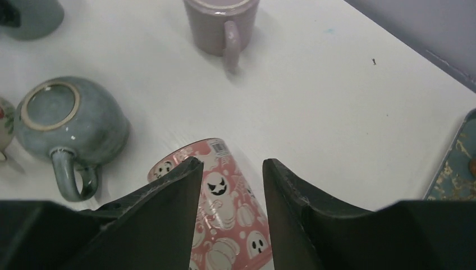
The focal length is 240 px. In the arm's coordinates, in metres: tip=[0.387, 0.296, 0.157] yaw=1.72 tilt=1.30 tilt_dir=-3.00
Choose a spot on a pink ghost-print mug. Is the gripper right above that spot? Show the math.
Pink ghost-print mug: at (230, 244)
Going straight down, the gripper lands at: (228, 186)
Error right in the image ≈ 0.002 m
Error up in the image ≈ -0.047 m
Image right, in the arm's axes = (cos(yaw), sin(yaw)) = (cos(1.72), sin(1.72)) = (-0.149, 0.989)
Image up, in the arm's axes = (-sin(yaw), cos(yaw)) = (-0.989, -0.149)
Move = error right * image right + error up * image up = 0.002 * (-0.149, 0.989) + (-0.047) * (-0.989, -0.149) = (0.046, 0.009) m
Goal = tip + move = (0.387, 0.296) + (0.046, 0.009) = (0.433, 0.305) m
Distance to move = sqrt(0.046^2 + 0.009^2) = 0.047 m
Lined up (within 0.02 m)? 0.047 >= 0.02, so no
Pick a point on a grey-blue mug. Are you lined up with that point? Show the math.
Grey-blue mug: at (72, 123)
Going straight down, the gripper lands at: (228, 186)
Error right in the image ≈ -0.147 m
Error up in the image ≈ 0.054 m
Image right, in the arm's axes = (cos(yaw), sin(yaw)) = (cos(1.72), sin(1.72)) = (-0.149, 0.989)
Image up, in the arm's axes = (-sin(yaw), cos(yaw)) = (-0.989, -0.149)
Move = error right * image right + error up * image up = -0.147 * (-0.149, 0.989) + 0.054 * (-0.989, -0.149) = (-0.032, -0.153) m
Goal = tip + move = (0.387, 0.296) + (-0.032, -0.153) = (0.355, 0.143) m
Distance to move = sqrt((-0.032)^2 + (-0.153)^2) = 0.156 m
Lined up (within 0.02 m)? 0.156 >= 0.02, so no
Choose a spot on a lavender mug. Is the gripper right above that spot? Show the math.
Lavender mug: at (220, 18)
Going straight down, the gripper lands at: (228, 186)
Error right in the image ≈ -0.013 m
Error up in the image ≈ 0.201 m
Image right, in the arm's axes = (cos(yaw), sin(yaw)) = (cos(1.72), sin(1.72)) = (-0.149, 0.989)
Image up, in the arm's axes = (-sin(yaw), cos(yaw)) = (-0.989, -0.149)
Move = error right * image right + error up * image up = -0.013 * (-0.149, 0.989) + 0.201 * (-0.989, -0.149) = (-0.197, -0.043) m
Goal = tip + move = (0.387, 0.296) + (-0.197, -0.043) = (0.190, 0.253) m
Distance to move = sqrt((-0.197)^2 + (-0.043)^2) = 0.202 m
Lined up (within 0.02 m)? 0.202 >= 0.02, so no
